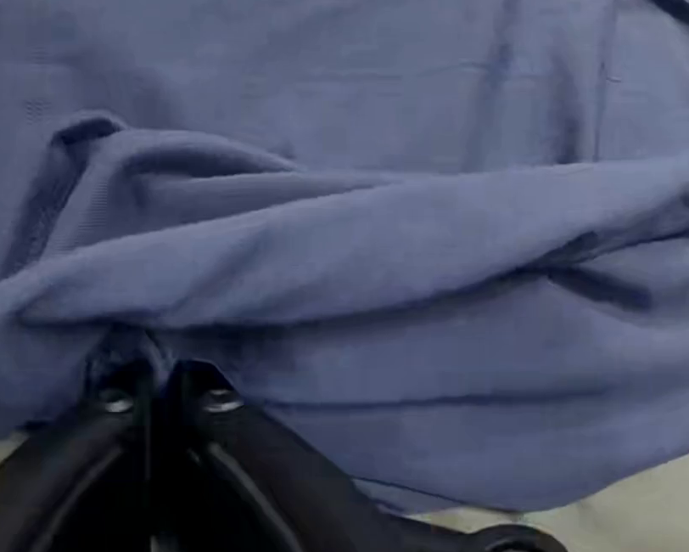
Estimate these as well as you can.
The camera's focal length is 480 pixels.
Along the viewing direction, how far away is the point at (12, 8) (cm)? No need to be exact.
approx. 12 cm

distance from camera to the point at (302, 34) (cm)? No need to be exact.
approx. 16 cm

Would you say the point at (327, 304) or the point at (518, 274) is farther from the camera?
the point at (518, 274)

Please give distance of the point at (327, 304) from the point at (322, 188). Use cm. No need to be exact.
approx. 3 cm

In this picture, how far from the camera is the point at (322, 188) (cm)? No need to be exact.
approx. 13 cm

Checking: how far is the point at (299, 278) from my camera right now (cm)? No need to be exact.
approx. 11 cm

